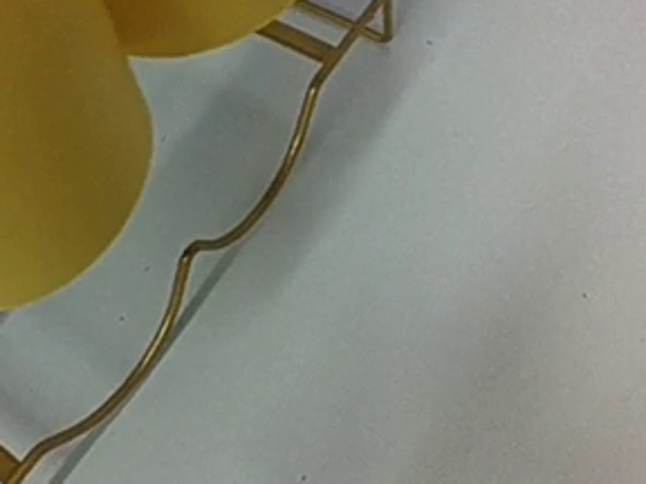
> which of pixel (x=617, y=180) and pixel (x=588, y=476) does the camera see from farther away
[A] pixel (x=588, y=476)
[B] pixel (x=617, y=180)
[B]
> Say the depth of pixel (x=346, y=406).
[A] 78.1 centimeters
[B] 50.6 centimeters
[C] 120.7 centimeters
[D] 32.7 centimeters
[D]
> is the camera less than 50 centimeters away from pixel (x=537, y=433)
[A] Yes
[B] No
[A]
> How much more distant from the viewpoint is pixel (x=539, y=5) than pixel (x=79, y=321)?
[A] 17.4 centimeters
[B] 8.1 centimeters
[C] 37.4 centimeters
[B]
